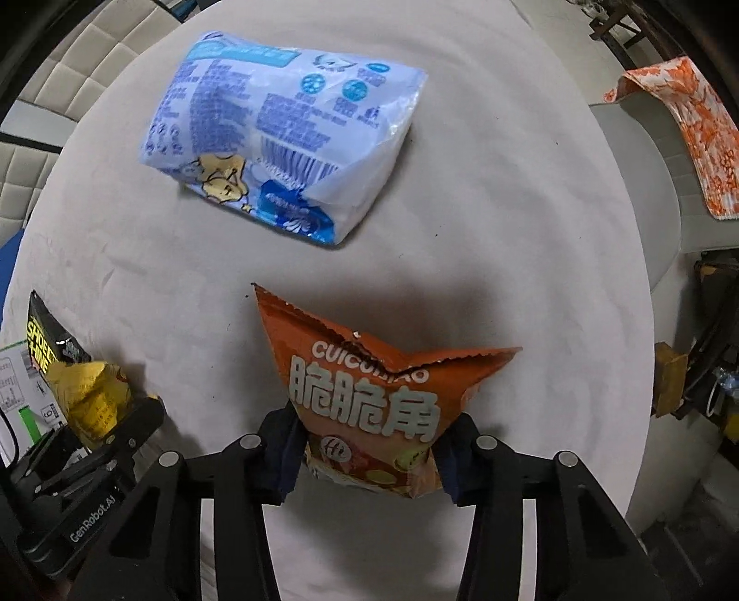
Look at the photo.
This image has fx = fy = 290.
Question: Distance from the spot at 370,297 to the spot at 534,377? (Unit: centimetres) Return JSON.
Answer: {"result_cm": 7.0}

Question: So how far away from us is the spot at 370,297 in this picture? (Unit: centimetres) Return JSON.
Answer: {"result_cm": 9.4}

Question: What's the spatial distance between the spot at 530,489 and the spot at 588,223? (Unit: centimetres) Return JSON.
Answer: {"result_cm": 9.8}

